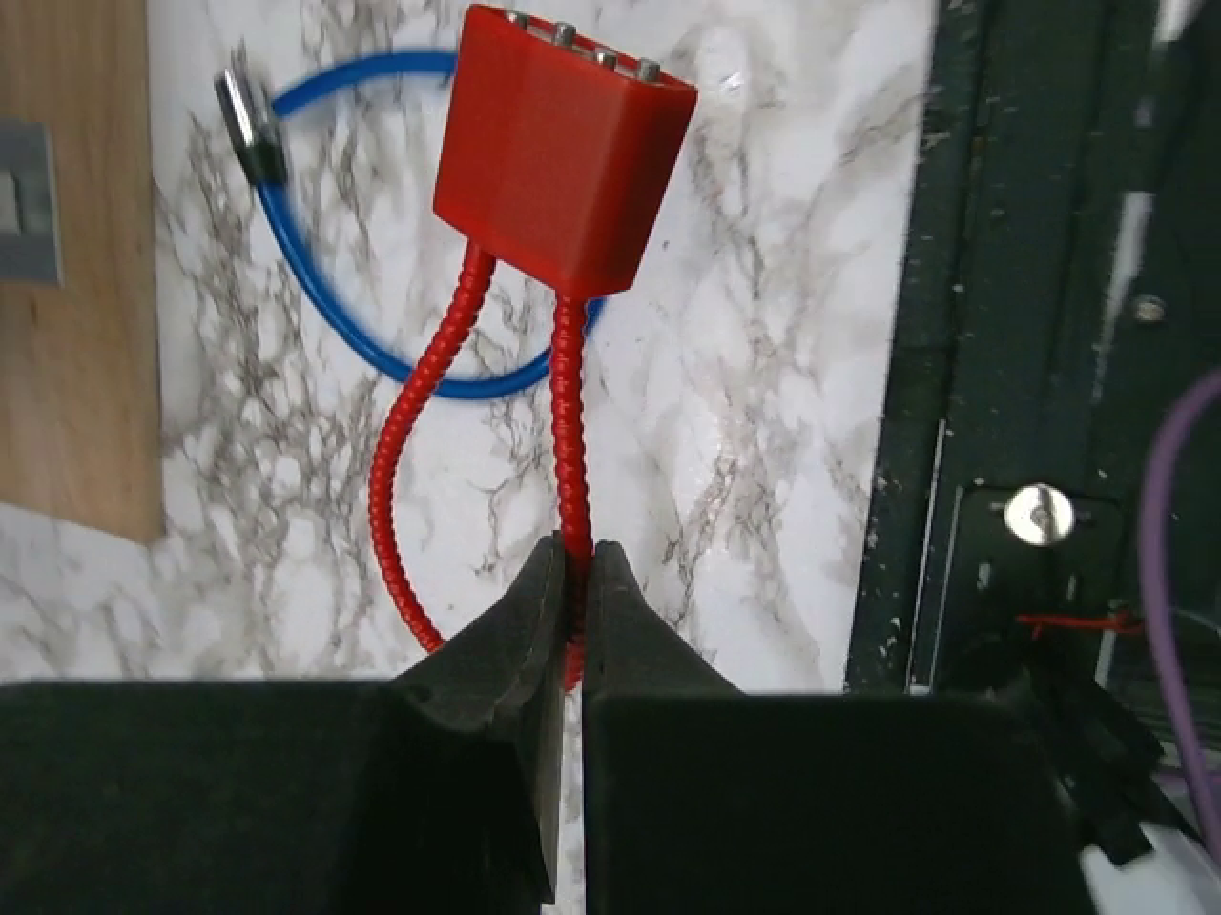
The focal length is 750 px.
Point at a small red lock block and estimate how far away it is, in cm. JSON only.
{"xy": [561, 134], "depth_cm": 9.9}
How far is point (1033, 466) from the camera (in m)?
0.350
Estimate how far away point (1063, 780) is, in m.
0.237
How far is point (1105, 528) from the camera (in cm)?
34.2
